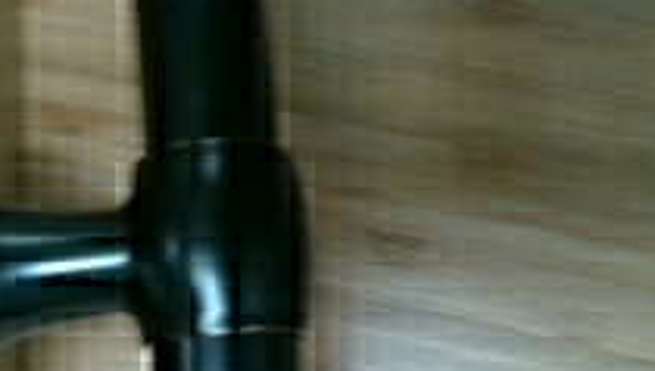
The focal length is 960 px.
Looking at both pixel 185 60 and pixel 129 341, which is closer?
pixel 185 60

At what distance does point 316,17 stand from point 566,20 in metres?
0.06

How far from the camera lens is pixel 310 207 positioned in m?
0.21

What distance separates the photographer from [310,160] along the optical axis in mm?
212

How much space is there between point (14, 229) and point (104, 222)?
0.01m

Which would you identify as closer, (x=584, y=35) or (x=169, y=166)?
(x=169, y=166)

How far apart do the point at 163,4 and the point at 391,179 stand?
0.07 metres

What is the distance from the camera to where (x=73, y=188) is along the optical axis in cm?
21.3

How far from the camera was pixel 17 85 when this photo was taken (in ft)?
0.71

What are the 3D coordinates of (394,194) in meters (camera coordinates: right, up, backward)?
(0.015, -0.002, -0.209)

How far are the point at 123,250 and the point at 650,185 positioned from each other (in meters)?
0.12

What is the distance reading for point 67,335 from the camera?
0.21 metres

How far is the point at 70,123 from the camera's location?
216mm

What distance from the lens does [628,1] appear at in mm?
215

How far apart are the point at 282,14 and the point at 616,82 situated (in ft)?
0.25

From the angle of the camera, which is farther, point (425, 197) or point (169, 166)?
point (425, 197)

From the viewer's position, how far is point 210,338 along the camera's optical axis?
14.0cm

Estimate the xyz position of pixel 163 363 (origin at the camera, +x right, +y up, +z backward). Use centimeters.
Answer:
(-2.4, -2.6, -14.3)

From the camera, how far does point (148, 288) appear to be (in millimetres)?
143

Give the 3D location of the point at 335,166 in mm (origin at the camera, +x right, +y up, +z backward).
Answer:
(2, 4, -211)
